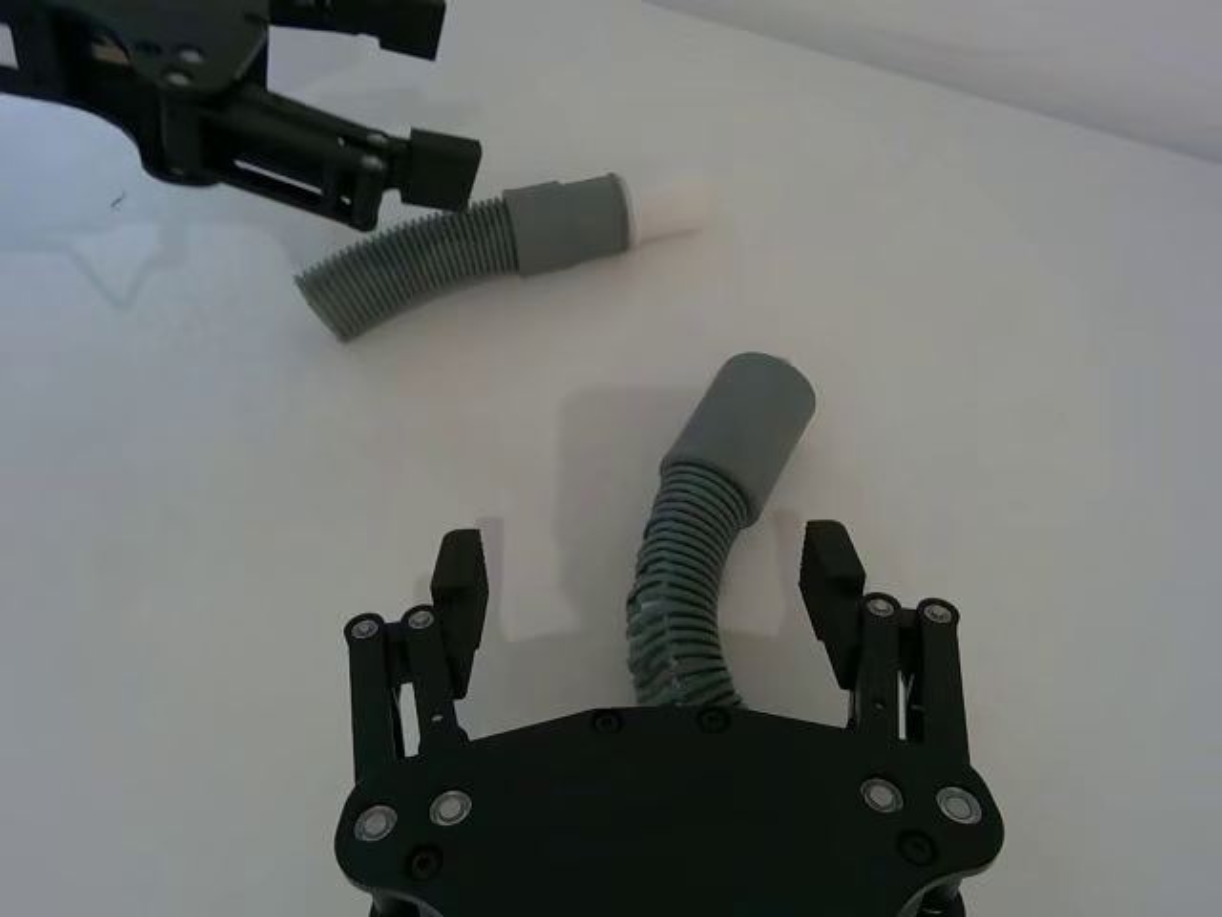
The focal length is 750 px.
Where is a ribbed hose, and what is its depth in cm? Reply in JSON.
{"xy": [409, 262], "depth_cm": 24.1}
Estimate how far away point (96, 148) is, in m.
0.302
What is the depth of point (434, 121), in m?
0.303
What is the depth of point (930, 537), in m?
0.199
